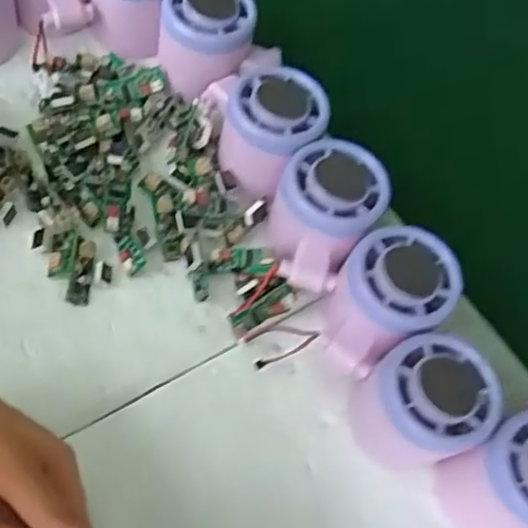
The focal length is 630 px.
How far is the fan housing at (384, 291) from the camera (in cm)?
32.8
